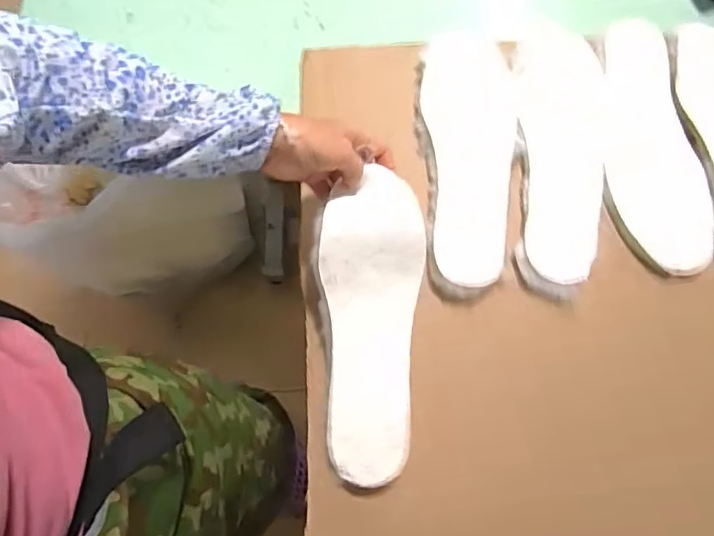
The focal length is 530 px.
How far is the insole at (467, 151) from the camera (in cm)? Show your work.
Edges: (467, 34), (467, 297)
Real span ≈ 26.8 cm
Apparent span = 297 − 34 = 263 px
Depth = focal length × real span ÷ apparent span = 530 × 26.8 ÷ 263 = 54.0 cm
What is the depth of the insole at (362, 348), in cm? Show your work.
Edges: (368, 163), (368, 491)
Real span ≈ 28.3 cm
Apparent span = 491 − 163 = 328 px
Depth = focal length × real span ÷ apparent span = 530 × 28.3 ÷ 328 = 45.7 cm
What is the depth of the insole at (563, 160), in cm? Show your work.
Edges: (556, 27), (560, 297)
Real span ≈ 27.2 cm
Apparent span = √((560 − 556)² + (297 − 27)²) = 270 px
Depth = focal length × real span ÷ apparent span = 530 × 27.2 ÷ 270 = 53.4 cm
